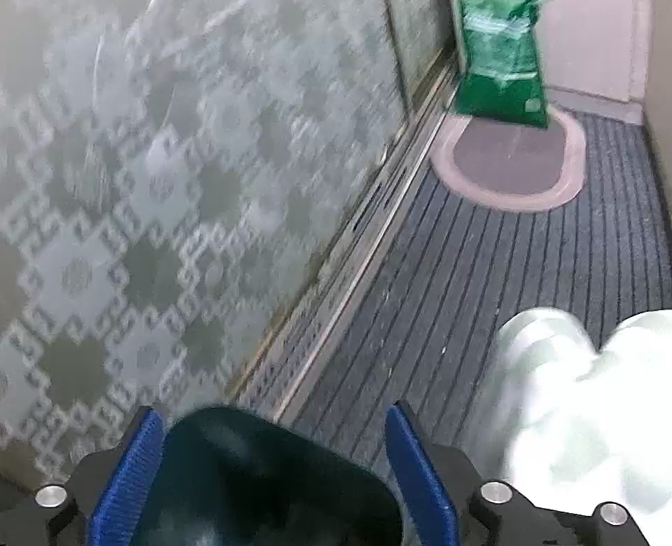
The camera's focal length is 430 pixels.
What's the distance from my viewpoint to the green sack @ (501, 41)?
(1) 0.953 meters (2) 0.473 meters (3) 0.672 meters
1
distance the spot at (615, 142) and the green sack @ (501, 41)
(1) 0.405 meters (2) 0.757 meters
1
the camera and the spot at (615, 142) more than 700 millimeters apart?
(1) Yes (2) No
1
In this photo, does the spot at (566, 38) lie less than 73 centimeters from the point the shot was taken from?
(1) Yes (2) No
2
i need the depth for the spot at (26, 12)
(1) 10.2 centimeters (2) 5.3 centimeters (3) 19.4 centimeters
3
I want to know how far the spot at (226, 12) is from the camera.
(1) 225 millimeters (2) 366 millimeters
2
